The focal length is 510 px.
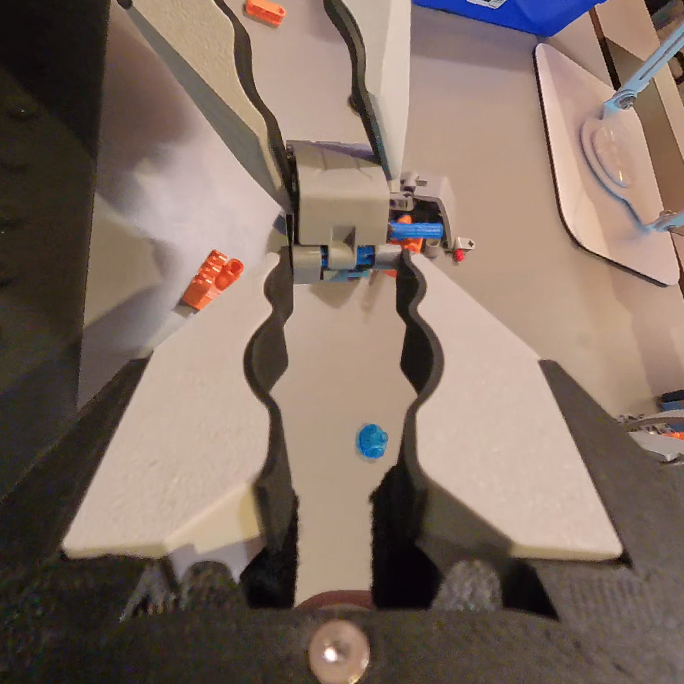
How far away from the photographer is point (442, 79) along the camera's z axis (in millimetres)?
366

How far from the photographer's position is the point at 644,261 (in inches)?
17.37

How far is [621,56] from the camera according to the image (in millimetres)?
568

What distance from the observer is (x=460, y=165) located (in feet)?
1.142

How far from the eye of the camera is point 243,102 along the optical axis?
0.126 meters

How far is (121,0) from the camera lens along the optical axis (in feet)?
0.385

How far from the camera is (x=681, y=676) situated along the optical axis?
0.054 meters

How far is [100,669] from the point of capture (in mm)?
51

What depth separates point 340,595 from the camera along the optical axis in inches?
8.73
